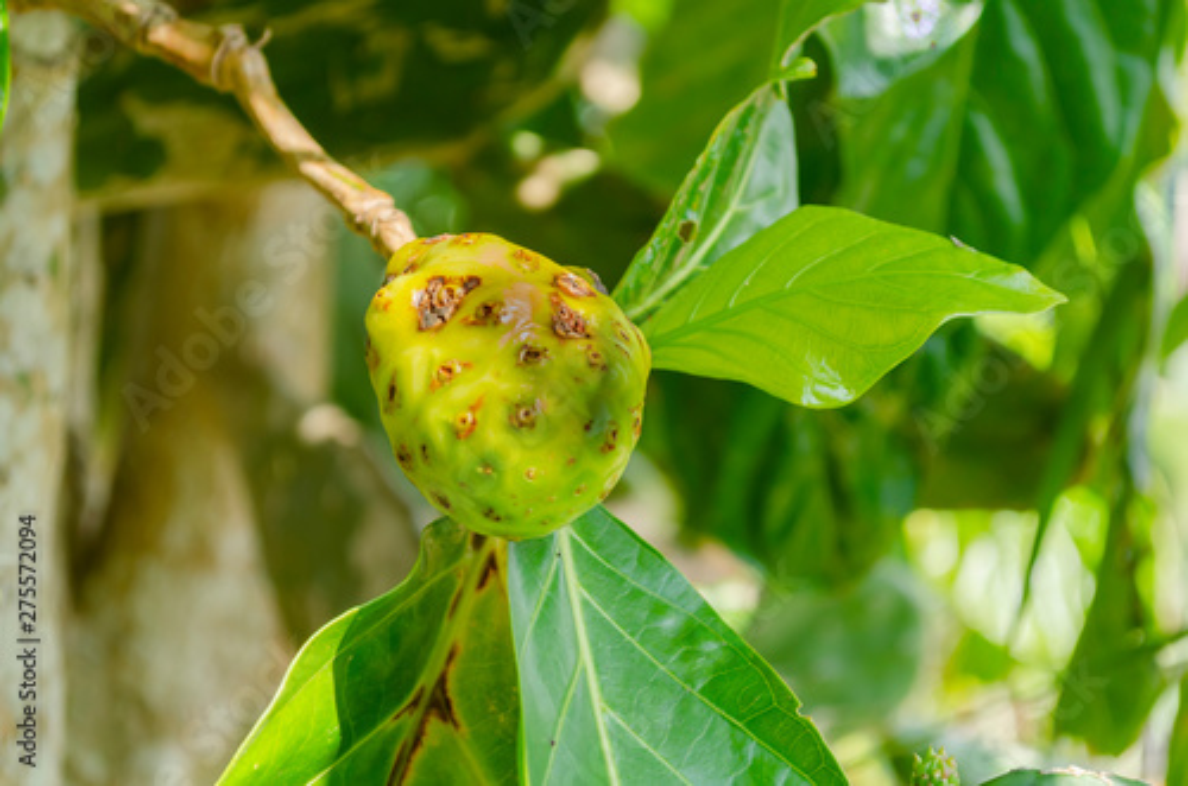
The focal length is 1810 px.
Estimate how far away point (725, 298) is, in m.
0.435
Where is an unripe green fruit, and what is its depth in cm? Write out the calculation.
Location: (504, 383)
Edges: (414, 243), (585, 509)
Size in pixels = √((585 − 414)² + (509 − 243)²) = 316 px
Real size ≈ 6.8 cm
Distance = focal length × real size ÷ size in pixels = 1810 × 6.8 ÷ 316 = 38.9 cm
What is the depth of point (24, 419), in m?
0.572
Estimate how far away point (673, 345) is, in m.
0.440
